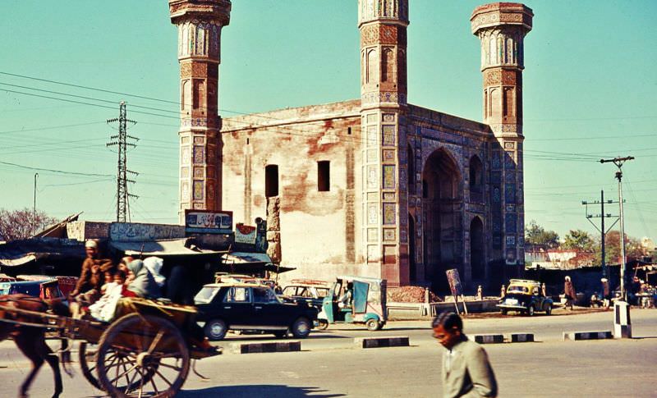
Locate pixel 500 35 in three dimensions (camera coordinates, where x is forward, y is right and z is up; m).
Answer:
(42.97, 8.94, 8.49)

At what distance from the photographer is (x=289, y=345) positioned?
15.2m

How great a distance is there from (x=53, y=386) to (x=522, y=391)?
577cm

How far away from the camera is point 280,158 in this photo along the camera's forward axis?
37.7 metres

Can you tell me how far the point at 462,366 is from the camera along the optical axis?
5.44 metres

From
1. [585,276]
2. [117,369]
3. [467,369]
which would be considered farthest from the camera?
[585,276]

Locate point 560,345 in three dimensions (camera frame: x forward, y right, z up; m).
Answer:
(16.86, 4.73, -3.00)

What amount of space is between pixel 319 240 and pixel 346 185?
276 centimetres

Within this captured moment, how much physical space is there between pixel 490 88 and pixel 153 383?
121 ft

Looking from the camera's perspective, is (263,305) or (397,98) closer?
(263,305)

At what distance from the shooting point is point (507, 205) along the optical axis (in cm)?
4353

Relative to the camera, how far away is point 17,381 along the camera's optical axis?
1070cm

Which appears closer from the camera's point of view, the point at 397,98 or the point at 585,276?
the point at 397,98

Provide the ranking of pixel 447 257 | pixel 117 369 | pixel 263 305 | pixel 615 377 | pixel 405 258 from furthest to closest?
pixel 447 257 → pixel 405 258 → pixel 263 305 → pixel 615 377 → pixel 117 369

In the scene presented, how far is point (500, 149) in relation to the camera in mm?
42969

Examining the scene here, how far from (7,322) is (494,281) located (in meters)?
36.2

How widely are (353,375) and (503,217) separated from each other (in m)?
32.9

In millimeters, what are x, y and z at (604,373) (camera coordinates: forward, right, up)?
(12211, 4067, -2582)

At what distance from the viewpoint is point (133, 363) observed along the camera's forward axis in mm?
8680

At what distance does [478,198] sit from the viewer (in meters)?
42.7

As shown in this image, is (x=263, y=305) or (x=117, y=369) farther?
(x=263, y=305)

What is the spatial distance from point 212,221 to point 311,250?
4.94m

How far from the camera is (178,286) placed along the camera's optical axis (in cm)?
906
